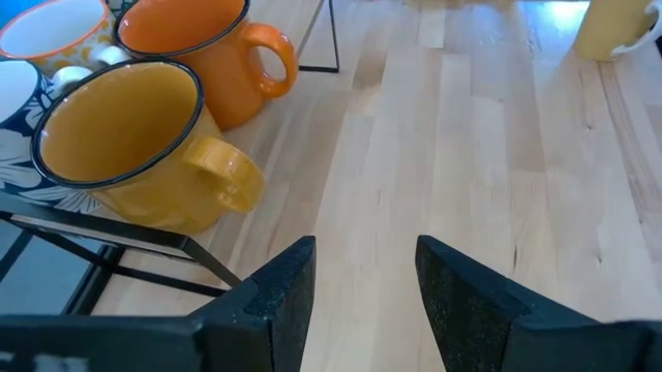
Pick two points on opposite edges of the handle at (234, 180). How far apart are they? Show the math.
True size ~ 5.7 cm
Edges: (198, 138), (255, 204)
Apparent size = sqrt((255 - 198)**2 + (204 - 138)**2) = 87 px
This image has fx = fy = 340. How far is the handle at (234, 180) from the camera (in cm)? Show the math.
Distance from the camera = focal length * true size / apparent size = 340 * 5.7 / 87 = 22.3 cm
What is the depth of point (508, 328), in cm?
5.9
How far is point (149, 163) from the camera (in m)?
0.185
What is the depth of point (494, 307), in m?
0.063
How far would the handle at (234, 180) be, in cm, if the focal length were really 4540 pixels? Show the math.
Distance from the camera = focal length * true size / apparent size = 4540 * 5.7 / 87 = 297.4 cm
